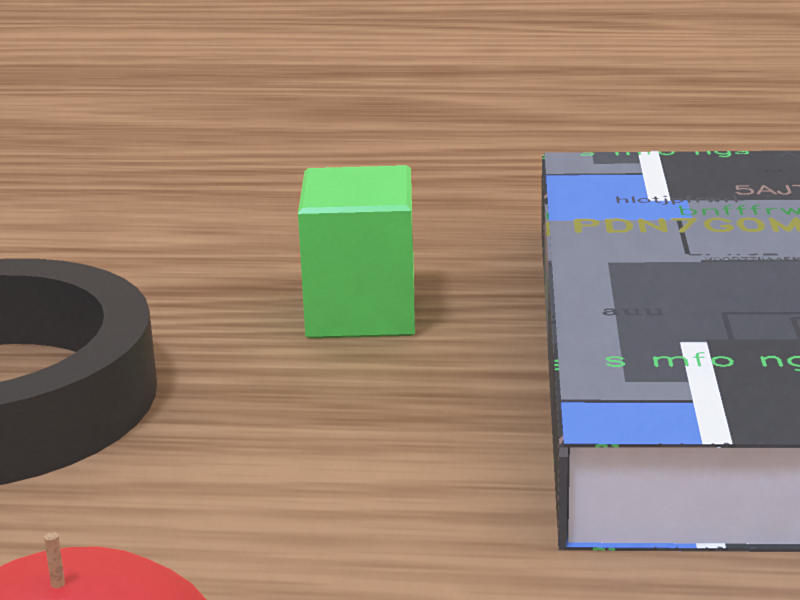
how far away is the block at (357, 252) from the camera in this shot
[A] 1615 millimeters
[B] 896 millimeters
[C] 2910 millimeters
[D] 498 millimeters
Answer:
D
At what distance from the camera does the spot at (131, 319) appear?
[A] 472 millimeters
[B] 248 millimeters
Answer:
A
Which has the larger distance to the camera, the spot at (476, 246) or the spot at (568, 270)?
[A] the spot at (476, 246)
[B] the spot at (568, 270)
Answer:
A
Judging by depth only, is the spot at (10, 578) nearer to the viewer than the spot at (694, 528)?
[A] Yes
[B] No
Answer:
A
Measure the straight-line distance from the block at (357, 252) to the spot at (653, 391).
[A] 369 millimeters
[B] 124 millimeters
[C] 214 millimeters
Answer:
B
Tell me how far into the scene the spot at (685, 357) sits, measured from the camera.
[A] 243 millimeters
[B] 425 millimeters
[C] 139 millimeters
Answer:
B
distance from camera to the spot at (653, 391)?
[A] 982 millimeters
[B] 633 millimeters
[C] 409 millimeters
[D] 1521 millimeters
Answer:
C
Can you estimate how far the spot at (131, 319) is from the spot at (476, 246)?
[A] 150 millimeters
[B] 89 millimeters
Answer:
A
